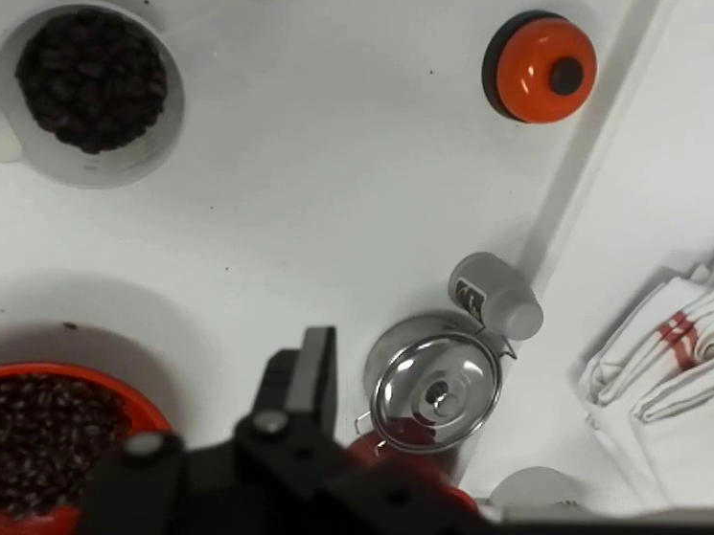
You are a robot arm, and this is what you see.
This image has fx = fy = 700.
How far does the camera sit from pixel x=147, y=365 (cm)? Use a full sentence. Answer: The scene depth at pixel x=147, y=365 is 47.6 centimeters.
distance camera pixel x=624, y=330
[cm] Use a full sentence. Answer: Judging by eye, pixel x=624, y=330 is 55.1 centimeters from the camera.
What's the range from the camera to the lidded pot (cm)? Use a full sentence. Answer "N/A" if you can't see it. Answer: In camera coordinates, the lidded pot has a depth of 50.0 centimeters.
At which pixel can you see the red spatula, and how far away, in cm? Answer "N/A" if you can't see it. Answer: N/A
